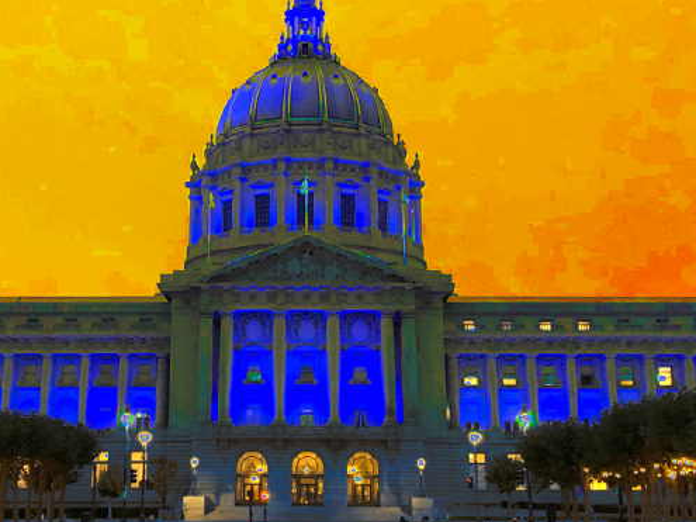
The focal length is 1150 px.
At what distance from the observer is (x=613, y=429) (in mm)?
62964

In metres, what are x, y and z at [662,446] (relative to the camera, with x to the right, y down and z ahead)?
(15.79, 9.31, 58.48)

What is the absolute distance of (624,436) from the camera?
202 feet

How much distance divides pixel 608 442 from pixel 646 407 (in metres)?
3.34

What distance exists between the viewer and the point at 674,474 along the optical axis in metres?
66.6

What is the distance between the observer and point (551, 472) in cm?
7772

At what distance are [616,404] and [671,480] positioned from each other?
6311 mm

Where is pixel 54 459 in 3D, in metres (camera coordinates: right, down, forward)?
(-18.13, 12.22, 70.75)

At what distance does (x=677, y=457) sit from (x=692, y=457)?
3.12 metres

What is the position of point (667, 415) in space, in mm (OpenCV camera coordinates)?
(15831, 7670, 57834)

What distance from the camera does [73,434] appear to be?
7456cm

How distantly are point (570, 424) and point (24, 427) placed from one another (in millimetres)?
35850

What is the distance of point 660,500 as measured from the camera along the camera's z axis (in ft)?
242

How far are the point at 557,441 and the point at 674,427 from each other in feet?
60.4

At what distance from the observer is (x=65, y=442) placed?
2786 inches

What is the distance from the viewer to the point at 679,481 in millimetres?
71032

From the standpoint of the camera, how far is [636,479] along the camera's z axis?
234 feet

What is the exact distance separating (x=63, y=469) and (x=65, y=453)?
1.88 m
